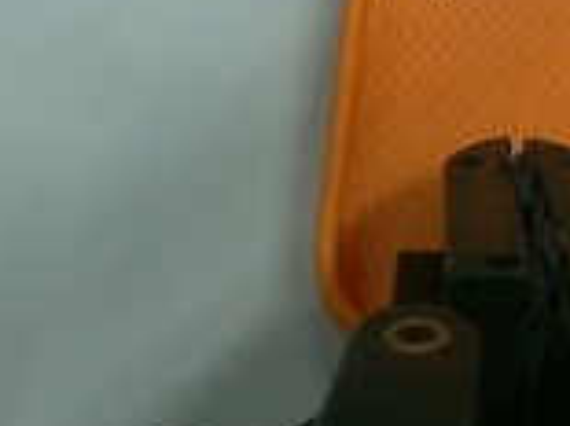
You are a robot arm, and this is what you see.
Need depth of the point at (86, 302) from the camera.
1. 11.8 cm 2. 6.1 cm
1

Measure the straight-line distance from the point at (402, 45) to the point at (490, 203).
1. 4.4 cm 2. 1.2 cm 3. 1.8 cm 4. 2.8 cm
1

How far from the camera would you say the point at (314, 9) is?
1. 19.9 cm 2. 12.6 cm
2

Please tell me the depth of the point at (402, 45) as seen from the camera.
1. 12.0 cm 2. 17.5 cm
1

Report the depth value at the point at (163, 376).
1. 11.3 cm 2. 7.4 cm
1

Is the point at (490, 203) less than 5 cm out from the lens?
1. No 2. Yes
1

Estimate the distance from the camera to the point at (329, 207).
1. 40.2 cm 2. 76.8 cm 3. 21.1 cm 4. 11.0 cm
4

